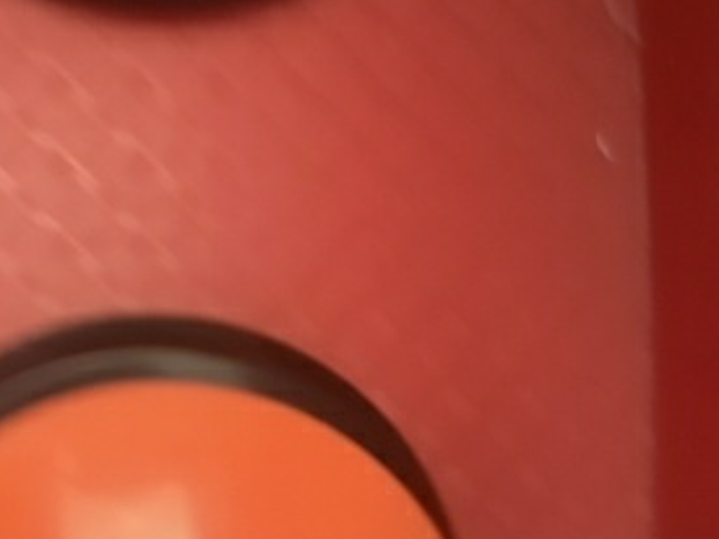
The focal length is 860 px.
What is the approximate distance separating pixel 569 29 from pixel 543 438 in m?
0.063

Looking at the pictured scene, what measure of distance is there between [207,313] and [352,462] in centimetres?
4.0

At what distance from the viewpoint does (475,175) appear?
140 mm

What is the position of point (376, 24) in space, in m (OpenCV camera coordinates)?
(0.002, -0.036, 0.138)

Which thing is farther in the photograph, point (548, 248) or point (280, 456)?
point (548, 248)

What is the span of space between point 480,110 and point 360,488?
69mm

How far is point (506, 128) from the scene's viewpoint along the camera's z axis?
0.142 m

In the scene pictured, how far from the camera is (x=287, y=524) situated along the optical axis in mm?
90

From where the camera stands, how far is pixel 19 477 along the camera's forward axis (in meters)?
0.082

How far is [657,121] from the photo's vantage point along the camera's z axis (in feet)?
0.485

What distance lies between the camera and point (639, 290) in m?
0.146

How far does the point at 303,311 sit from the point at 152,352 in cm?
3.2

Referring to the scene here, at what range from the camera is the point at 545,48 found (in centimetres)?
14.6

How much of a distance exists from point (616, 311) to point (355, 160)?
0.153 ft

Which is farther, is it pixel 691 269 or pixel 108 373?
pixel 691 269

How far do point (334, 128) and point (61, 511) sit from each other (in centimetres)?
7.3

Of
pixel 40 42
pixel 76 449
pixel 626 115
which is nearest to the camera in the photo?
pixel 76 449

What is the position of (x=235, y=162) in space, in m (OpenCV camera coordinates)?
(-0.018, -0.016, 0.129)

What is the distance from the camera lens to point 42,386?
9.5 cm

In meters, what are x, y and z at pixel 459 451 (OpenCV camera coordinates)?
(0.015, 0.027, 0.134)

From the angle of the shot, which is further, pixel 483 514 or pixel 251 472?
pixel 483 514

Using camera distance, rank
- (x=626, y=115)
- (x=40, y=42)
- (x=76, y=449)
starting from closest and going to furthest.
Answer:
(x=76, y=449) < (x=40, y=42) < (x=626, y=115)

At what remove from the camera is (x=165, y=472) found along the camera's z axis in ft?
0.285
